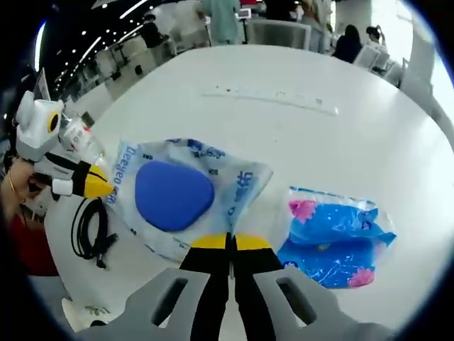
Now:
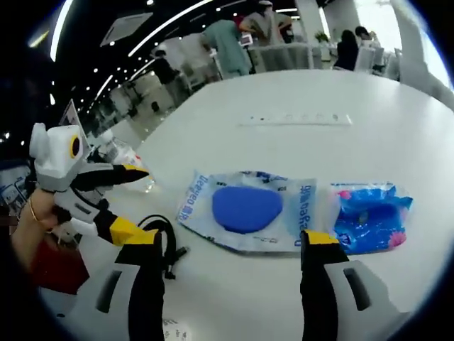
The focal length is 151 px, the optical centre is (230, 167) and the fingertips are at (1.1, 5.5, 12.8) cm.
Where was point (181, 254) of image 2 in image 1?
[112, 242]
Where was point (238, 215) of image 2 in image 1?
[160, 204]
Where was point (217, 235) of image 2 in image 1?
[138, 228]
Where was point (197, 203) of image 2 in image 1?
[124, 182]
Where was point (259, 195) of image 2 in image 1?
[186, 177]
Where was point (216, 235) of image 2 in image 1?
[137, 228]
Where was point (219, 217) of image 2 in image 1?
[140, 204]
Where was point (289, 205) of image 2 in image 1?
[220, 201]
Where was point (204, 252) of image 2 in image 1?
[129, 244]
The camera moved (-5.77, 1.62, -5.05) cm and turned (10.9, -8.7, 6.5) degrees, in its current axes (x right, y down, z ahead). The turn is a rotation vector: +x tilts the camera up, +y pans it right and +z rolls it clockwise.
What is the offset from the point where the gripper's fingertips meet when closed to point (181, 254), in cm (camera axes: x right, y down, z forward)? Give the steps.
In image 1: (112, 242)
Lens distortion: too large to triangulate
Depth by eye ≈ 18.9 cm
Right of the camera ≈ -7.2 cm
Down from the camera ≈ 12.9 cm
From the fingertips = (right, down, depth) - fingertips = (-7.2, 12.9, 18.9) - (1.1, 5.5, 12.8) = (-8.3, 7.4, 6.1) cm
Between the fingers? no
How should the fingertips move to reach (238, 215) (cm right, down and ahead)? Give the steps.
In image 1: (160, 204)
Lens distortion: too large to triangulate
Depth by eye ≈ 20.1 cm
Right of the camera ≈ 1.2 cm
Down from the camera ≈ 6.6 cm
From the fingertips = (right, down, depth) - fingertips = (1.2, 6.6, 20.1) - (1.1, 5.5, 12.8) = (0.1, 1.1, 7.3) cm
Between the fingers? no
